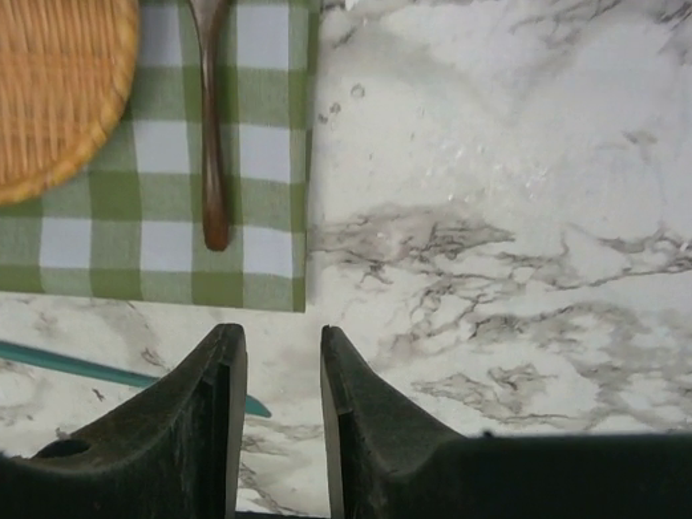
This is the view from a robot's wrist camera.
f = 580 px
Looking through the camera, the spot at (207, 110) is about 240 mm away.
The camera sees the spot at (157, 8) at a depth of 232 mm.
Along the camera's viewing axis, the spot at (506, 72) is 246 mm out.
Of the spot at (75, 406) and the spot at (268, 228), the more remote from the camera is the spot at (75, 406).
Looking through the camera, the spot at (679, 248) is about 282 mm away.
